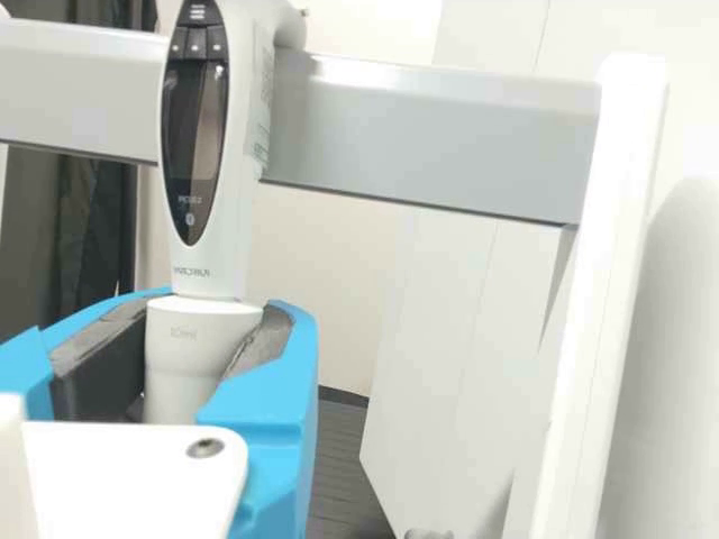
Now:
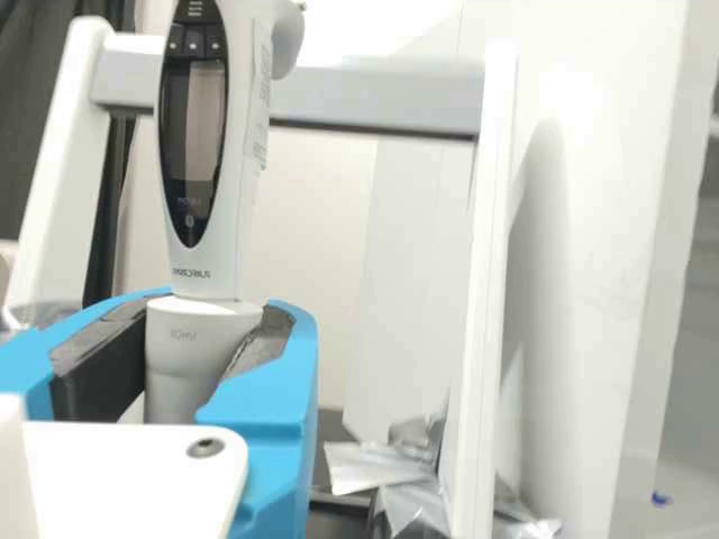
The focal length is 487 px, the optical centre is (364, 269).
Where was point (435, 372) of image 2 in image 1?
[472, 484]
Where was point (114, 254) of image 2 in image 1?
[135, 200]
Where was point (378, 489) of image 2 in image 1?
out of view
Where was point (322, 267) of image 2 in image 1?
[357, 227]
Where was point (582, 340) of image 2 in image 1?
out of view
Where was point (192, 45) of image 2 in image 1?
moved
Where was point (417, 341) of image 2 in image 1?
[451, 426]
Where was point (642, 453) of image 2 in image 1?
out of view
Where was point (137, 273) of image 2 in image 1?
[161, 221]
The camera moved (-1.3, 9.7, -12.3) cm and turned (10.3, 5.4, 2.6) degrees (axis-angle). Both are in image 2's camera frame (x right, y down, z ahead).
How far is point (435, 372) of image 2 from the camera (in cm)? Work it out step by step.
Match in image 1: (472, 484)
Lens distortion: small
Corrected for the turn = (472, 484) rotated by (-10.3, -5.4, -2.6) degrees = (446, 589)
Shift in y = 589 - 372 = 217 px
Pixels from centre = 589 - 269 = 320 px
Depth = (focal length · move down - pixels from centre · move ahead) / shift = (487 · 9.7 - 320 · (-12.3)) / 217 = (4723.9 - (-3936)) / 217 = 8659.9 / 217 = 39.9 cm
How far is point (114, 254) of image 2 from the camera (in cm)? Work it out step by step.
Match in image 1: (135, 200)
Lens distortion: small
Corrected for the turn = (135, 200) rotated by (-10.3, -5.4, -2.6) degrees = (77, 299)
Shift in y = 299 - 254 = 45 px
Pixels from centre = 299 - 269 = 30 px
Depth = (focal length · move down - pixels from centre · move ahead) / shift = (487 · 9.7 - 30 · (-12.3)) / 45 = (4723.9 - (-369)) / 45 = 5092.9 / 45 = 113.2 cm
